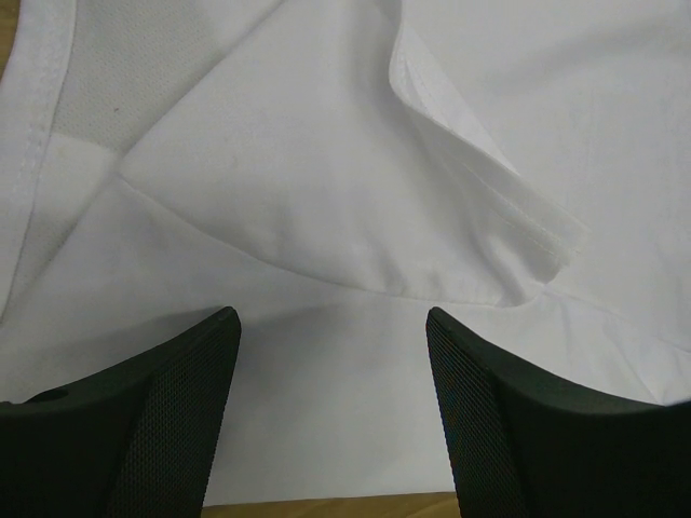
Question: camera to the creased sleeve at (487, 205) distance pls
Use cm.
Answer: 21.0

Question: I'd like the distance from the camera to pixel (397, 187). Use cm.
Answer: 18.6

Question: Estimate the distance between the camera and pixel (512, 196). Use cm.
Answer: 21.1

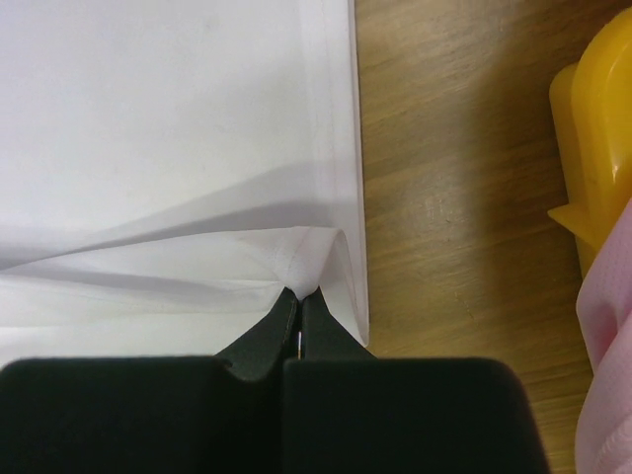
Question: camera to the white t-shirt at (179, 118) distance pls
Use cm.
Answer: 16.3

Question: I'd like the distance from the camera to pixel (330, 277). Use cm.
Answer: 17.0

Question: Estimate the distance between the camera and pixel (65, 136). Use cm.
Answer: 17.1

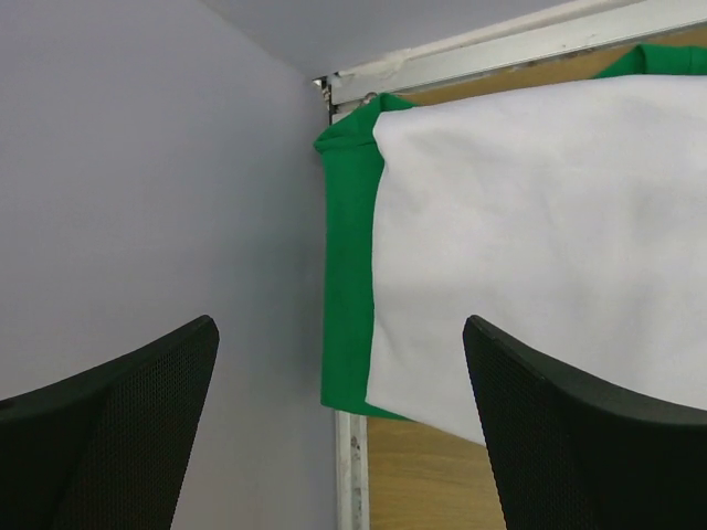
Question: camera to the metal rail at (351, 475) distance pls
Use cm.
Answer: 33.0

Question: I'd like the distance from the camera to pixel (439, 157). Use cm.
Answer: 23.8

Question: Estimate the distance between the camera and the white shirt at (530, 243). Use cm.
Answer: 22.8

